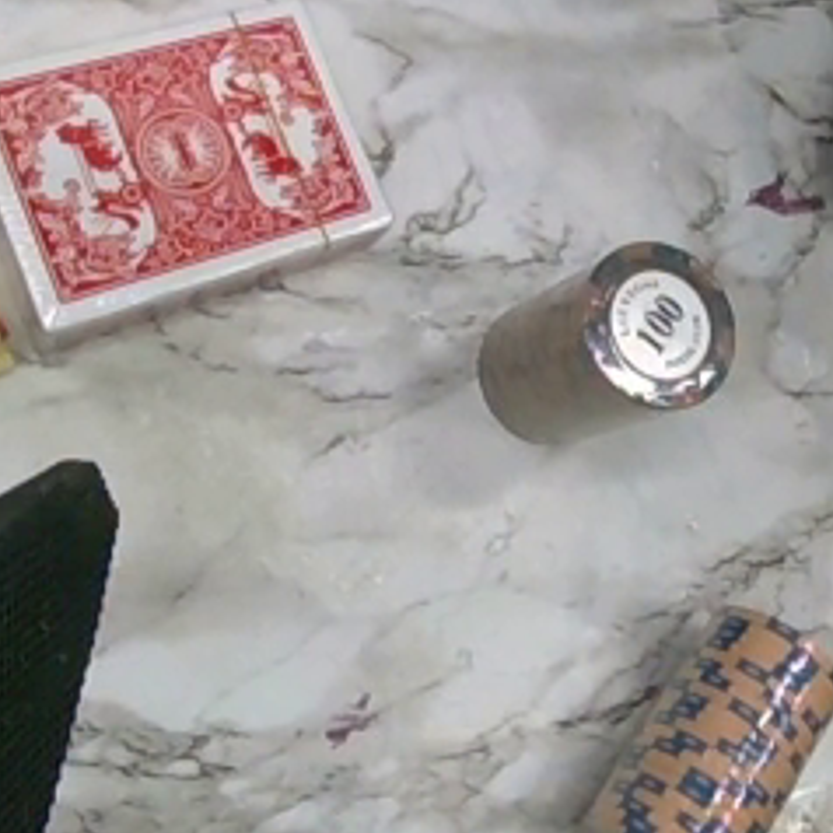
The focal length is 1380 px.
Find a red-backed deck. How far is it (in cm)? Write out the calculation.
Location: (166, 166)
Opposite edges: (135, 43), (213, 290)
Size in the image = sqrt((213 - 135)**2 + (290 - 43)**2) = 259 px
Physical size ~ 6.4 cm
Depth = focal length * physical size / size in the image = 1380 * 6.4 / 259 = 34.1 cm
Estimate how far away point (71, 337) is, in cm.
32.0
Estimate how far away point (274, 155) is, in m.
0.342
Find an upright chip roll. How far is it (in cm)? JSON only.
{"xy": [610, 341], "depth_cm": 31.0}
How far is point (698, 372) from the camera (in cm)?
31.7
